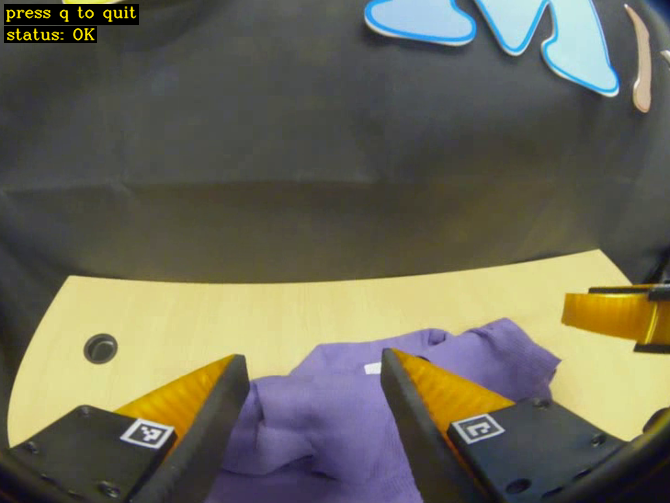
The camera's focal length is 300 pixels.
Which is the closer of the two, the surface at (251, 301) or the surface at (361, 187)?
the surface at (361, 187)
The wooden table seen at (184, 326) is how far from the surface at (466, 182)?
about 43.8 cm
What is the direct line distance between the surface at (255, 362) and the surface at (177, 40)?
about 44.4 cm
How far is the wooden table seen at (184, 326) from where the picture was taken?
about 35.6 cm
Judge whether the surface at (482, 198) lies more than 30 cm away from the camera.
yes
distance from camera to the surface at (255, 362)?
about 32.9 cm
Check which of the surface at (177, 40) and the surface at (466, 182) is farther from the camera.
the surface at (466, 182)
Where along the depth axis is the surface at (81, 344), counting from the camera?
about 28.7 cm
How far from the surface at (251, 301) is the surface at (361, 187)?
about 23.9 cm
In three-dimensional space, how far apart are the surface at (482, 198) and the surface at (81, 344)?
about 62.2 cm
